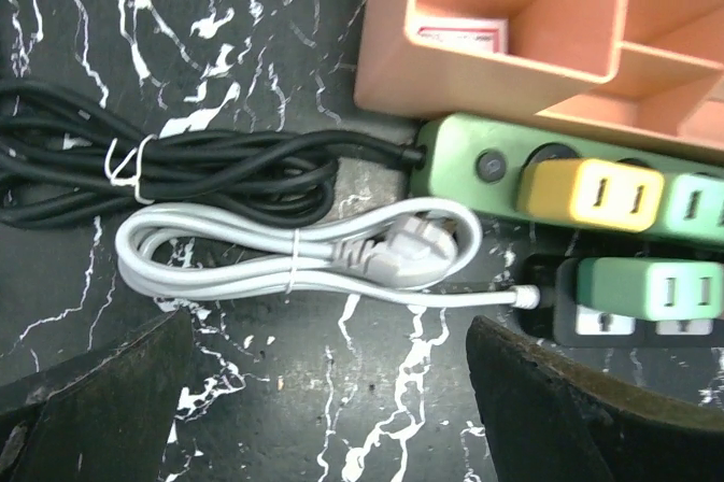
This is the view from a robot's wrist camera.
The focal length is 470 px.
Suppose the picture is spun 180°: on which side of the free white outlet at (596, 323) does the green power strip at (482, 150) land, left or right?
Right.
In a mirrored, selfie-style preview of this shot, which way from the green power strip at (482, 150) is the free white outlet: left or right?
Left.
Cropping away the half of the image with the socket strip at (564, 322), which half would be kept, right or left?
Left.
